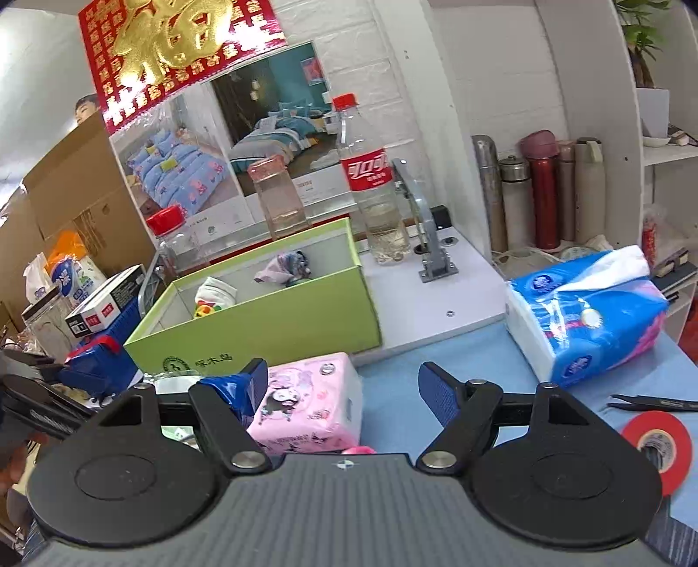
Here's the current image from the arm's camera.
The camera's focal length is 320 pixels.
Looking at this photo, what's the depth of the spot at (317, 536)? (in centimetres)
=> 3.8
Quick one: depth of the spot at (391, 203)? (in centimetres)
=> 42.4
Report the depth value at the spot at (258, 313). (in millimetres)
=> 292
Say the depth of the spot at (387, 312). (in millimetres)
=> 368
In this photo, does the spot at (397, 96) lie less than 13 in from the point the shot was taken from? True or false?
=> false
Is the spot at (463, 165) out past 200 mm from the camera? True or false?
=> true
